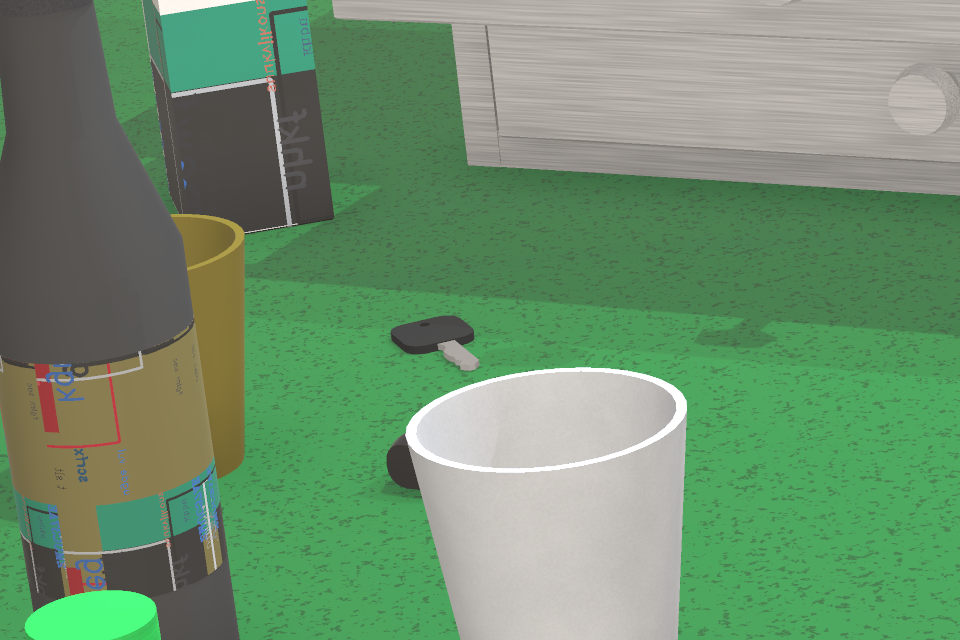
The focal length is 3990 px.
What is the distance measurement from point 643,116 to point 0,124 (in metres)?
0.348

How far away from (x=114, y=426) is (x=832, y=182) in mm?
510

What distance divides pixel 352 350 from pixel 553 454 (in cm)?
31.4

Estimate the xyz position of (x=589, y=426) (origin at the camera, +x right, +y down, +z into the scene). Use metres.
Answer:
(0.032, 0.031, 1.161)

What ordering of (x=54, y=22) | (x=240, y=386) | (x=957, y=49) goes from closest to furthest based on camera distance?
(x=54, y=22), (x=240, y=386), (x=957, y=49)

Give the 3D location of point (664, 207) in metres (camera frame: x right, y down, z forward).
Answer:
(0.073, -0.045, 1.588)

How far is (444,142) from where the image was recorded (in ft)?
5.594

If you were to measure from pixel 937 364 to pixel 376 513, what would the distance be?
21.2 centimetres

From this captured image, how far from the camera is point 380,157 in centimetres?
169.5

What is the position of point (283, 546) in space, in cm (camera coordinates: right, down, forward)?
(-6.4, 7.4, 129.8)

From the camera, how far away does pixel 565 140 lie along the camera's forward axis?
1629mm

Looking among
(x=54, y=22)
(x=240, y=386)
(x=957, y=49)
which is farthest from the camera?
(x=957, y=49)

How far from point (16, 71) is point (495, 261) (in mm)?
441

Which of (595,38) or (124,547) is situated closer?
(124,547)

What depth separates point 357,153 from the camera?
5.590ft

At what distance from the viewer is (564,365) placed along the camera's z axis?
1.429 m

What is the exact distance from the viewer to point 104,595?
915 millimetres

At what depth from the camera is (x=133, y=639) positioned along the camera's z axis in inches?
35.20

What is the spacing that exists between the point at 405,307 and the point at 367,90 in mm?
303

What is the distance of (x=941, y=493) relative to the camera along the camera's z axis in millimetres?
1279

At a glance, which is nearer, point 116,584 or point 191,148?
point 116,584

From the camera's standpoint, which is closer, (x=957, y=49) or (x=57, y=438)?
(x=57, y=438)

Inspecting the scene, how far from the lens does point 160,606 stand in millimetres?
1169
